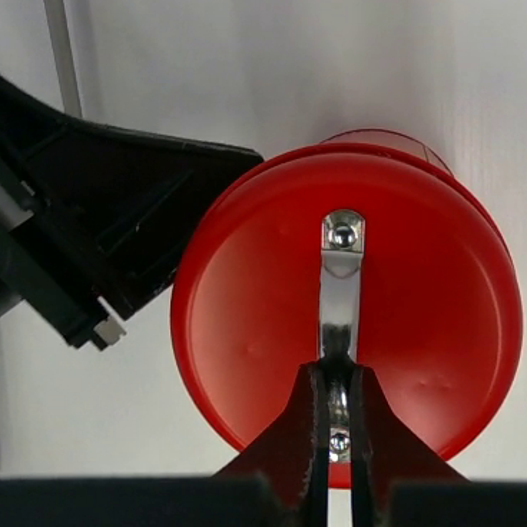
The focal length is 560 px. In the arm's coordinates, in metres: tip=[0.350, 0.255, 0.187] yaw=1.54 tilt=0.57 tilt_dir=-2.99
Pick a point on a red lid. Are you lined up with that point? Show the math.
Red lid: at (438, 318)
Where the gripper would land: (349, 354)
Offset right in the picture ≈ 0.026 m
Offset up in the picture ≈ 0.011 m
Picture right, in the arm's axes = (cos(yaw), sin(yaw)) = (cos(1.54), sin(1.54)) = (0.031, 1.000)
Picture up, in the arm's axes = (-sin(yaw), cos(yaw)) = (-1.000, 0.031)
Move = offset right × picture right + offset up × picture up = 0.026 × (0.031, 1.000) + 0.011 × (-1.000, 0.031) = (-0.010, 0.026) m
New position = tip + move = (0.350, 0.255) + (-0.010, 0.026) = (0.340, 0.281) m
Length of the move = √((-0.010)² + 0.026²) = 0.028 m
Lined up (within 0.02 m)? 0.028 ≥ 0.02, so no
